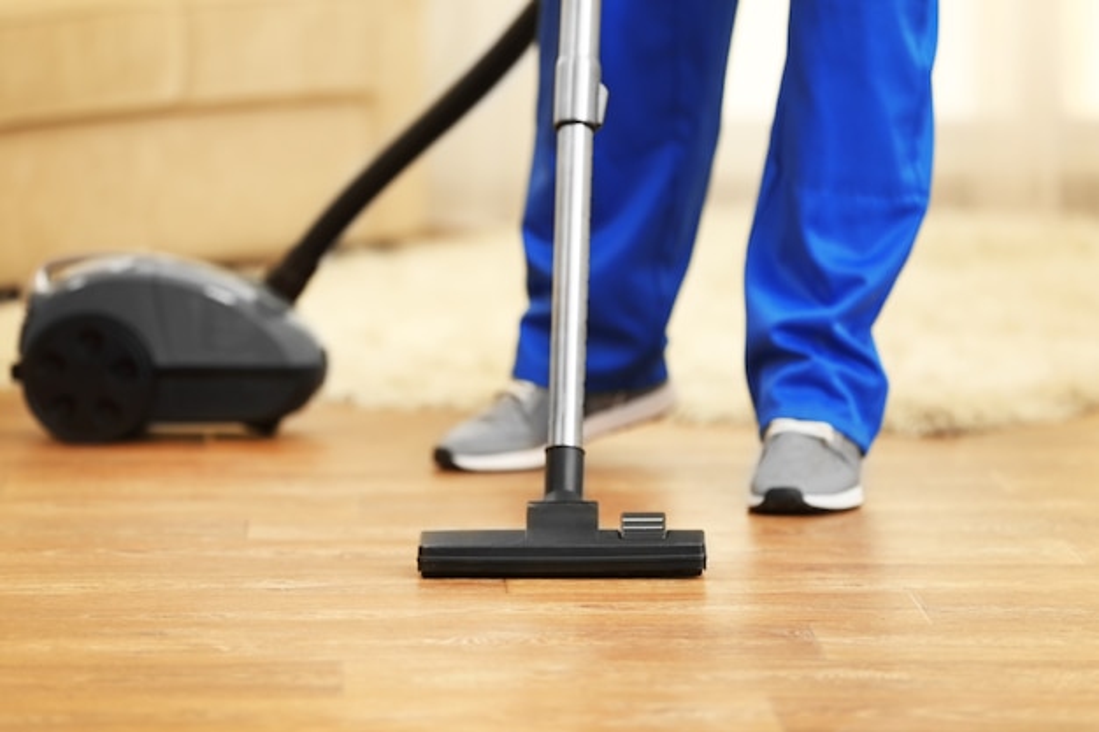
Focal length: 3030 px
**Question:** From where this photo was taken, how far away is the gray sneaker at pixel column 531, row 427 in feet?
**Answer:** 10.6 ft

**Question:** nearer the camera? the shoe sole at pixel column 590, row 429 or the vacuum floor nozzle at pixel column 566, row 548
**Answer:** The vacuum floor nozzle

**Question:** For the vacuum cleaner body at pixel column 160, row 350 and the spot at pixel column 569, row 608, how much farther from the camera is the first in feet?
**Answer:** 2.3 ft

